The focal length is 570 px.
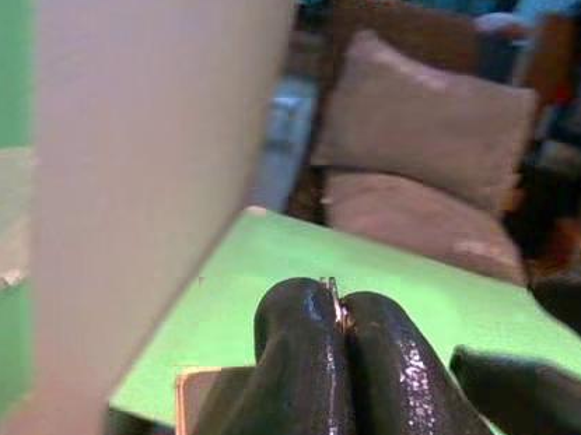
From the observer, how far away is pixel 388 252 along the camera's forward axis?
85.3cm

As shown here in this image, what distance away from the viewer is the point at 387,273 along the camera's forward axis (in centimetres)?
79.3

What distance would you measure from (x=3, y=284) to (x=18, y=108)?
0.186 feet

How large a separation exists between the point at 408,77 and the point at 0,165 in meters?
0.978

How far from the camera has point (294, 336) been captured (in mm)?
76

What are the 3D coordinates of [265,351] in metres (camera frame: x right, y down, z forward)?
(-0.003, 0.018, 0.076)

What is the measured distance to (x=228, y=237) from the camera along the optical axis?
75.9 cm

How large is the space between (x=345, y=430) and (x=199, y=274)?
578 millimetres

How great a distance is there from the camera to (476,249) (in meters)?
1.067

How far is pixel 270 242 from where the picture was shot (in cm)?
78.5

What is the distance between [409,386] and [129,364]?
0.411 m

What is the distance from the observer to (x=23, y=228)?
185mm

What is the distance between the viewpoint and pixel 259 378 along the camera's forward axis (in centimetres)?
7.0

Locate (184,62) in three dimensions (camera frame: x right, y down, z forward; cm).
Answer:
(-6.8, -9.9, 37.3)

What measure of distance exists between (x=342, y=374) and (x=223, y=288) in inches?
22.03

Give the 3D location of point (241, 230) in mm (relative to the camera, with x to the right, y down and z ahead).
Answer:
(-68, 19, 795)

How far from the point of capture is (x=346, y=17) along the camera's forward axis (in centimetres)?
110.4

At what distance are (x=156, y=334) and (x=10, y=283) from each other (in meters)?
0.329
